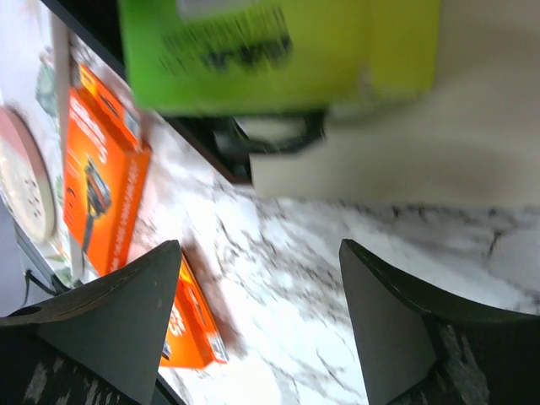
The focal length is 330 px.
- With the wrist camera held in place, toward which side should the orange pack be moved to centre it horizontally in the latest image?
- Right
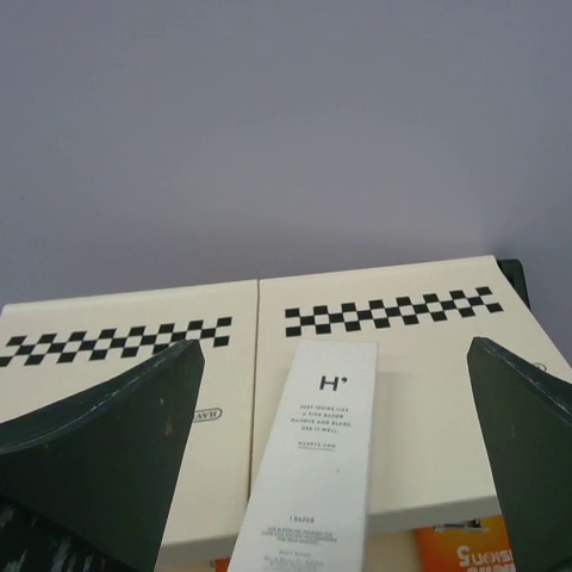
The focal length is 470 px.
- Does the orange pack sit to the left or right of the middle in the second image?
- Right
